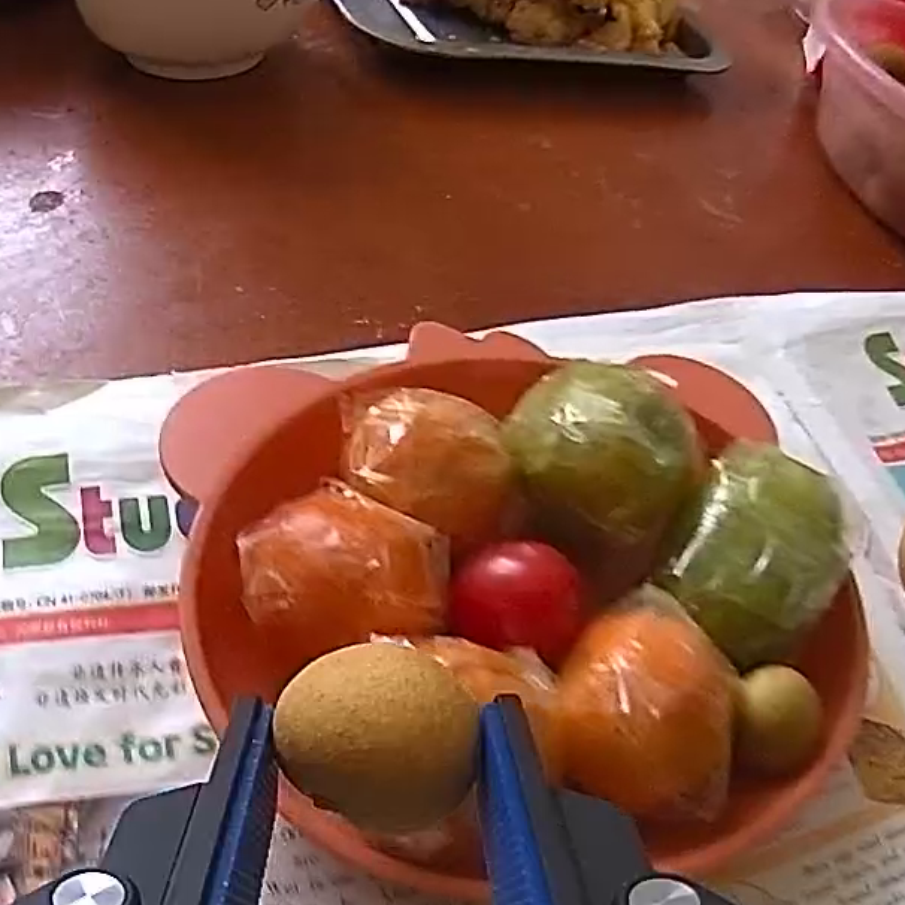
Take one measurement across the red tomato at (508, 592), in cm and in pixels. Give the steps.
Actual size ≈ 2.9 cm
Edges: (453, 574), (585, 618)
Size in the image = √((585 − 453)² + (618 − 574)²) = 139 px
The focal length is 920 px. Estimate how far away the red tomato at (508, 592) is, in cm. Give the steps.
Depth = focal length × actual size ÷ size in the image = 920 × 2.9 ÷ 139 = 19.2 cm
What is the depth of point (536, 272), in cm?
30.0
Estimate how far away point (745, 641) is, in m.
0.183
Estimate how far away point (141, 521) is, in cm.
21.3
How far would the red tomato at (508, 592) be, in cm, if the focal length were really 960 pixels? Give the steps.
Depth = focal length × actual size ÷ size in the image = 960 × 2.9 ÷ 139 = 20.0 cm
